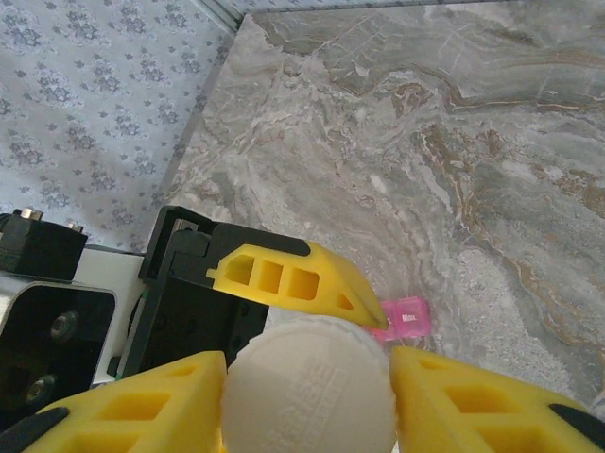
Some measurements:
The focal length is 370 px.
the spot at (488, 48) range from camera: 431 mm
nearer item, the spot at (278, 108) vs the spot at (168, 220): the spot at (168, 220)
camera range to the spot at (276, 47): 657 mm
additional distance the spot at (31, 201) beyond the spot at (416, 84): 160 mm
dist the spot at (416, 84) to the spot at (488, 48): 88 mm
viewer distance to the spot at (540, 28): 403 mm
